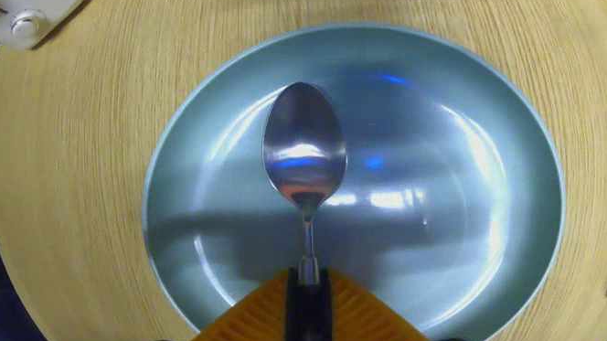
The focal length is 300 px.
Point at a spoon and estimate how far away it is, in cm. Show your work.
Position in the image: (304, 146)
Opposite edges: (272, 184), (339, 184)
Size in the image = 339 - 272 = 67 px
Actual size: about 3.1 cm
Distance = focal length * actual size / size in the image = 300 * 3.1 / 67 = 13.9 cm
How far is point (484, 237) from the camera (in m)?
0.14
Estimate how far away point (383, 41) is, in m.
0.12
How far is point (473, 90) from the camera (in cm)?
12.5
